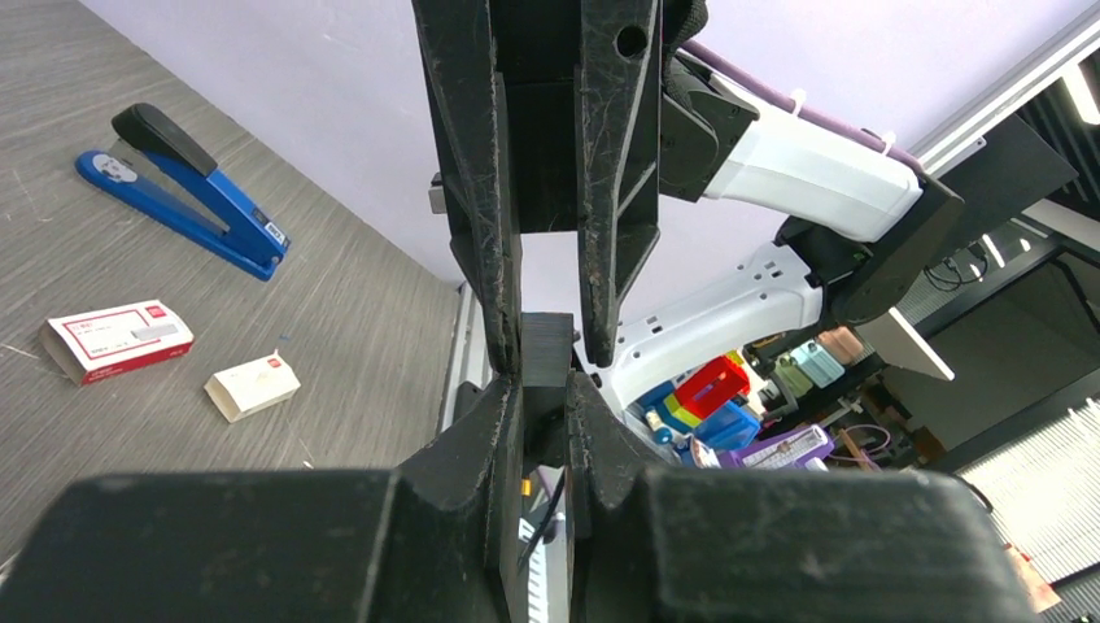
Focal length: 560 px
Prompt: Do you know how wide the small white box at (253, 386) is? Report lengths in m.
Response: About 0.035 metres.

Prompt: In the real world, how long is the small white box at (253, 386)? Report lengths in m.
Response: Roughly 0.054 metres at its longest.

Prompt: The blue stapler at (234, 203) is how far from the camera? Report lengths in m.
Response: About 0.437 metres.

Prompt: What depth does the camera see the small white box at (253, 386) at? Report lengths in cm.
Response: The small white box at (253, 386) sits about 37.8 centimetres away.

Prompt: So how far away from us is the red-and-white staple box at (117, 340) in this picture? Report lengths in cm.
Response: Around 32.7 centimetres.

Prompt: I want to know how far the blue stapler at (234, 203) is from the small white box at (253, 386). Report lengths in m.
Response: The distance is about 0.155 metres.

